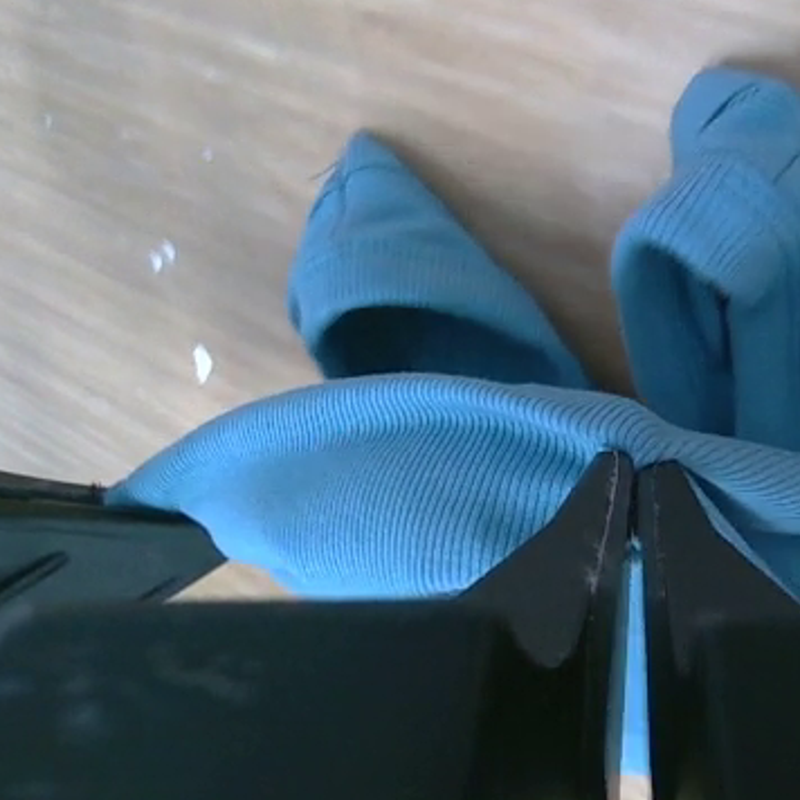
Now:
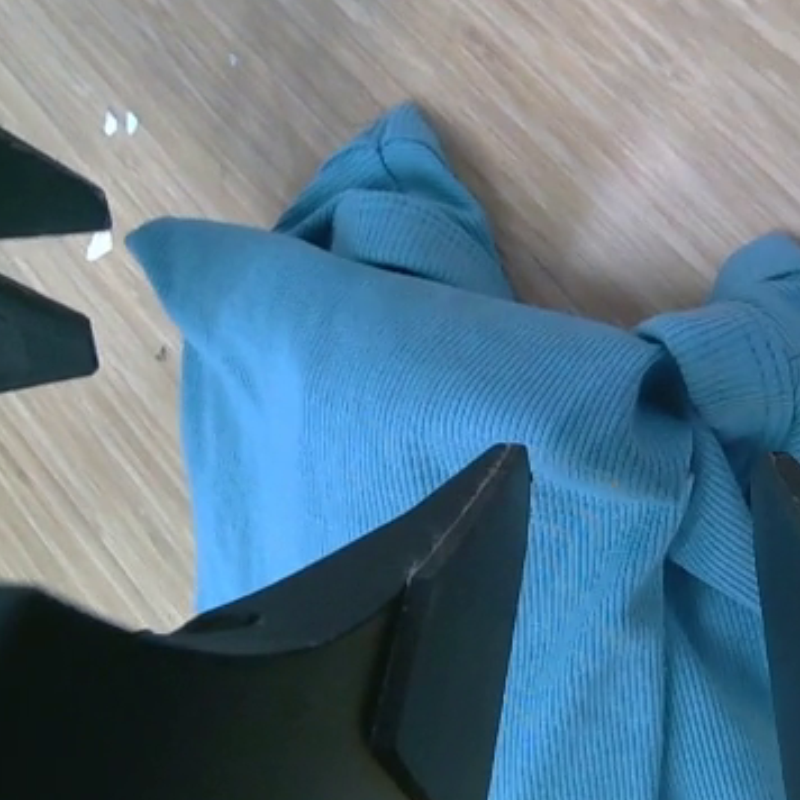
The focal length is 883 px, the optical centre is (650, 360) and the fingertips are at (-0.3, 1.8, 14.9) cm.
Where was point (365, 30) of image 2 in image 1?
[289, 63]
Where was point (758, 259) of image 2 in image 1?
[695, 104]
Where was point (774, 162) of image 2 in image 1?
out of view
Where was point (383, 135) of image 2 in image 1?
[342, 173]
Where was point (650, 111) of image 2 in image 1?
out of view
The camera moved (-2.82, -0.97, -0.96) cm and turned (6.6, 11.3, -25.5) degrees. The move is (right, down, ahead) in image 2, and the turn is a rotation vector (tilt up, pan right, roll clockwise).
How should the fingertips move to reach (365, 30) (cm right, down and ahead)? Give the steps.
Match in image 1: (289, 63)
Lens distortion: small
Without the rotation = (289, 63) rotated by (-6.6, -11.3, 25.5) degrees = (249, -20)
Parallax in x = 249 - 365 = -116 px
Pixels from centre = 249 - 650 = -401 px
Depth = (focal length · move right - pixels from centre · move ahead) / parallax = (883 · (-2.82) - (-401) · (-0.96)) / (-116) = (-2490.06 - 384.96) / (-116) = -2875.02 / (-116) = 24.8 cm
Right of the camera ≈ -8.1 cm
Down from the camera ≈ -9.4 cm
From the fingertips = (right, down, depth) - fingertips = (-8.1, -9.4, 24.8) - (-0.3, 1.8, 14.9) = (-7.8, -11.2, 9.9) cm
Between the fingers? no
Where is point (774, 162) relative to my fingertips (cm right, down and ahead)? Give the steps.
Match in image 1: out of view, so can't triangulate
Depth ≈ 20.2 cm
Right of the camera = (x - centre x) · depth / focal length = (774 - 650) · 20.2 / 883 = 2.8 cm
Down from the camera = (y - centre y) · depth / focal length = (162 - 360) · 20.2 / 883 = -4.5 cm
From the fingertips = (right, down, depth) - fingertips = (2.8, -4.5, 20.2) - (-0.3, 1.8, 14.9) = (3.1, -6.3, 5.3) cm
Between the fingers? no
